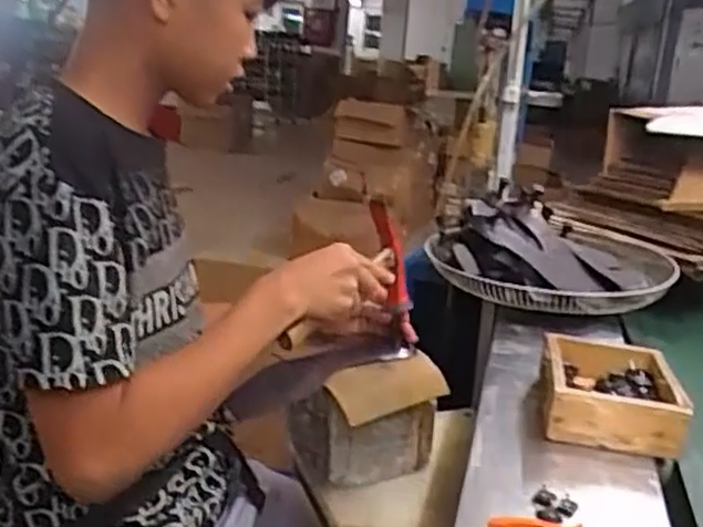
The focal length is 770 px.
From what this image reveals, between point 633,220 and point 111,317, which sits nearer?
point 111,317

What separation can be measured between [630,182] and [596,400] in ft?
3.686

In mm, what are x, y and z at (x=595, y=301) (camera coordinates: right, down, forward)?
(383, 60, 1193)

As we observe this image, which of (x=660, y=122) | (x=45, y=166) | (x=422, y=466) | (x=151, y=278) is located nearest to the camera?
(x=45, y=166)

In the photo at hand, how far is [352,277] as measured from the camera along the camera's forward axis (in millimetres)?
823

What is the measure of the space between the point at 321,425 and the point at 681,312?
0.965m

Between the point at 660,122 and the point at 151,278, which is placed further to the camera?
the point at 660,122

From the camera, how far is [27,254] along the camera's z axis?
2.126 ft

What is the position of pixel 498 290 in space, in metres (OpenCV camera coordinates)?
(0.237, 0.044, 1.227)

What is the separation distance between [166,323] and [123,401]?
0.153 meters

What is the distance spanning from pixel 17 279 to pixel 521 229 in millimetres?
843

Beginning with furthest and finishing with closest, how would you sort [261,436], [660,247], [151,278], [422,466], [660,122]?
[660,122] > [660,247] > [261,436] > [422,466] > [151,278]

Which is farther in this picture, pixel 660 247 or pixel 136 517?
pixel 660 247

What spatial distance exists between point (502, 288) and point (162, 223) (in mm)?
613

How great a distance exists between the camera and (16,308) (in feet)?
2.153

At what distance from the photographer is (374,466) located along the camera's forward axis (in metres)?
0.969

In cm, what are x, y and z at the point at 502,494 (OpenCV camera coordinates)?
(14.7, 22.5, 74.3)

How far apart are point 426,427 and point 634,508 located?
0.299 meters

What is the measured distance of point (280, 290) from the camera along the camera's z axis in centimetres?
84.4

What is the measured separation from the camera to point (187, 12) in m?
0.868

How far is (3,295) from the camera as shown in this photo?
67.0cm

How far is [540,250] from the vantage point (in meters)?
1.255

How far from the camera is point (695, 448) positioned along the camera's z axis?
0.911 metres
